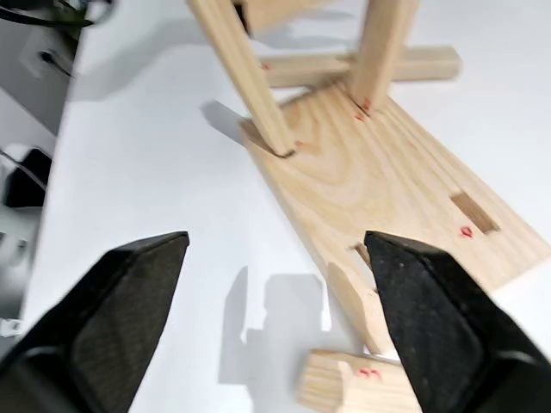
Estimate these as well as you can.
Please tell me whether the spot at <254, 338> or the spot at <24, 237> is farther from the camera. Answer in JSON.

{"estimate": "spot at <24, 237>"}

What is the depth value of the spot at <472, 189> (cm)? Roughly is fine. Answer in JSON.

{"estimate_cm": 19}

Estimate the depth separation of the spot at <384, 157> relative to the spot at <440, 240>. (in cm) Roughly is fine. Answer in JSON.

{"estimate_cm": 4}

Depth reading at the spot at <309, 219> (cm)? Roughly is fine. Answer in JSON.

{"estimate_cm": 20}

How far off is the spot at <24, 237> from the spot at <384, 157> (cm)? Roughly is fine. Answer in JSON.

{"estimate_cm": 35}

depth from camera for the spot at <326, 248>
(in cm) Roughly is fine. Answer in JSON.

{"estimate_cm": 19}

